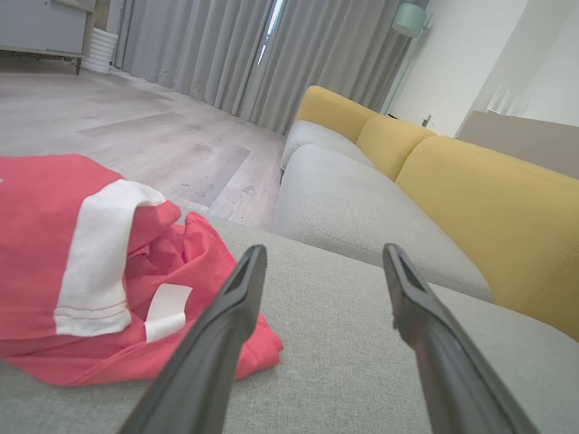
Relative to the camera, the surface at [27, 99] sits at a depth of 162.3 cm.
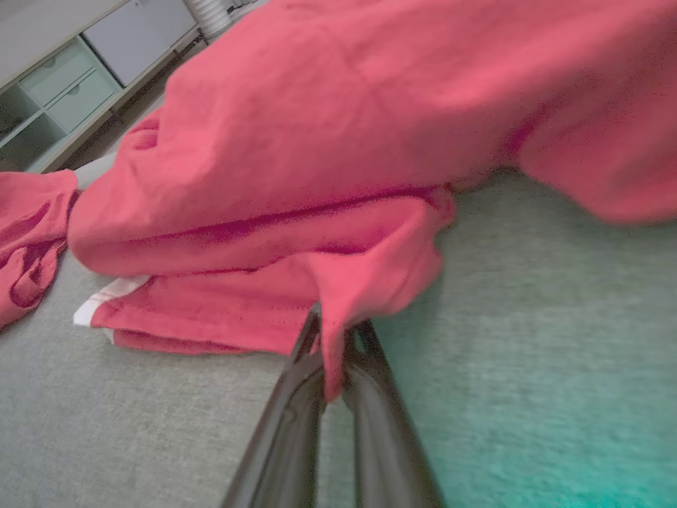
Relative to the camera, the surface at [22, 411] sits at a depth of 14.9 cm.
